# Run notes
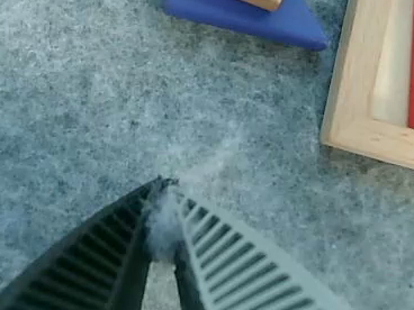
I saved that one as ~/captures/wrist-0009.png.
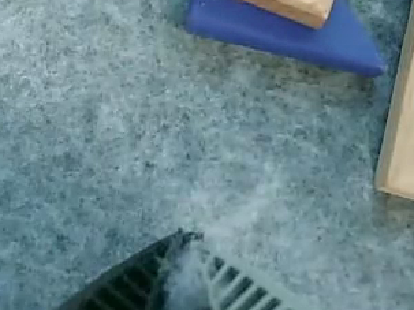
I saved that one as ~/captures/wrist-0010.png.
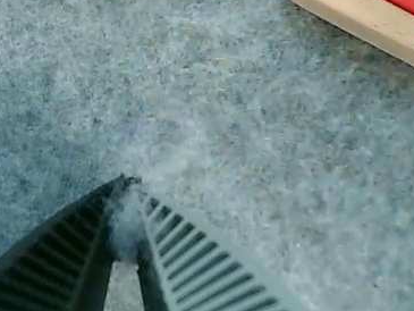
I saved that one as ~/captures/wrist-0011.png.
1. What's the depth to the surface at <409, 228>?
The camera is 6.0 in from the surface at <409, 228>.
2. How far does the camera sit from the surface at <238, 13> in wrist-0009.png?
The depth is 5.3 in.
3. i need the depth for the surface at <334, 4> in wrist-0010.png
The depth is 5.5 in.
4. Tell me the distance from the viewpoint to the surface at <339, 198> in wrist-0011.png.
Approximately 5.9 in.
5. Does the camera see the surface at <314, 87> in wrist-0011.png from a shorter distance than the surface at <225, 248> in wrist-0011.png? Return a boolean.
false
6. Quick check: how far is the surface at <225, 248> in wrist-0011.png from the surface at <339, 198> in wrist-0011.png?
Best guess: 2.3 in.
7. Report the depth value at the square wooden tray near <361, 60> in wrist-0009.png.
Roughly 5.5 in.
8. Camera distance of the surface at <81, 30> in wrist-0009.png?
Depth: 5.5 in.
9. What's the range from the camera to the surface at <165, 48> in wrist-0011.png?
It's 5.6 in away.
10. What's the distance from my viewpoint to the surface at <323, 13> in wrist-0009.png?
The surface at <323, 13> in wrist-0009.png sits about 5.8 in away.
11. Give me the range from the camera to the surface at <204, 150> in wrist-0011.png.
Maybe 5.6 in.
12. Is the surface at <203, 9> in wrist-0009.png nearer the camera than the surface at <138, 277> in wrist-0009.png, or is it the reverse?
The surface at <138, 277> in wrist-0009.png is the nearer one.
